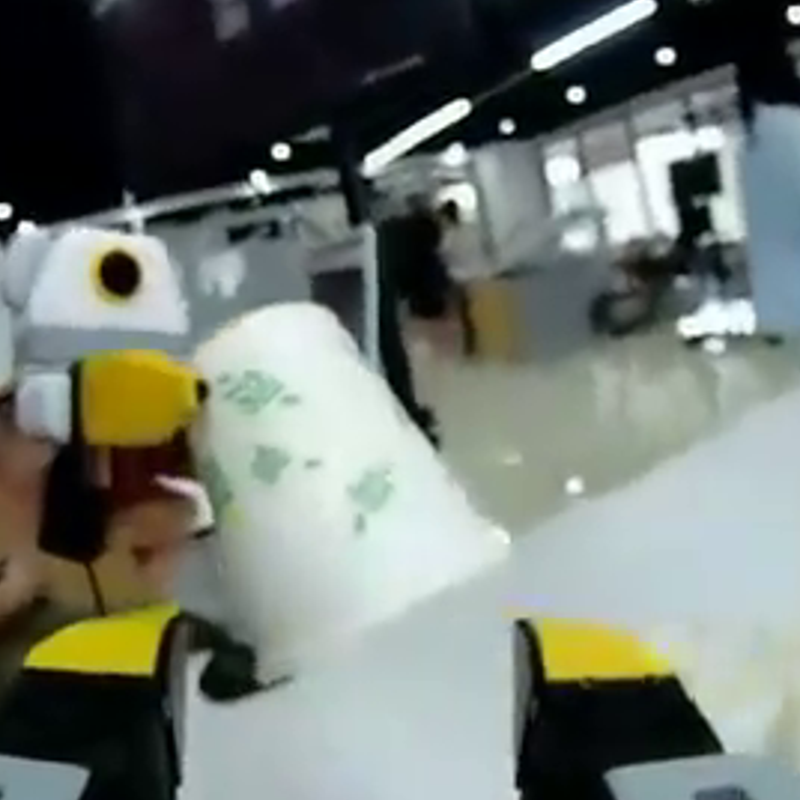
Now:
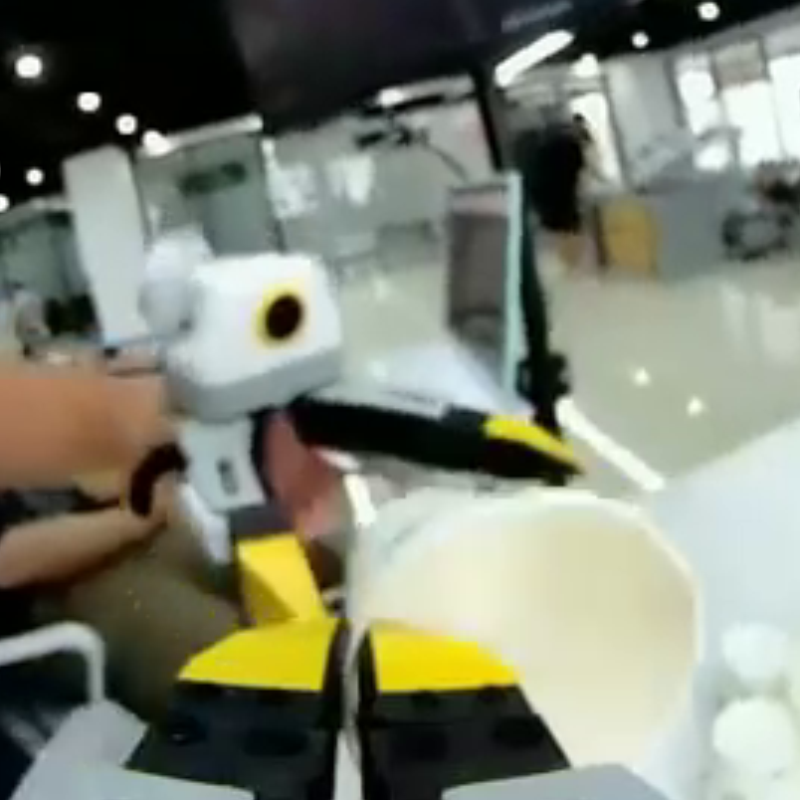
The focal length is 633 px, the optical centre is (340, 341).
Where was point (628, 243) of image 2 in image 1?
[496, 327]
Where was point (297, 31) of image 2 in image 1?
[167, 98]
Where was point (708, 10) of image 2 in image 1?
[576, 94]
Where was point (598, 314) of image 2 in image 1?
[468, 396]
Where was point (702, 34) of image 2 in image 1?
[570, 119]
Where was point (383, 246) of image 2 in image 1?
hidden
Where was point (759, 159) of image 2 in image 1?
[627, 236]
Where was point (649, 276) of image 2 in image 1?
[518, 358]
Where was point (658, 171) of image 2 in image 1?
[524, 254]
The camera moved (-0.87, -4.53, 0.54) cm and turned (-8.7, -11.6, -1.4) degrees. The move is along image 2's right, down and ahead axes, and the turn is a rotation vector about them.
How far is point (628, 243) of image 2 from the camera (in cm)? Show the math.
In image 1: (496, 327)
Lens distortion: too large to triangulate
Estimated depth ≈ 481.8 cm
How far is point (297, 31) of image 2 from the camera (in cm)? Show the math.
In image 1: (167, 98)
Lens distortion: too large to triangulate
Estimated depth ≈ 73.2 cm
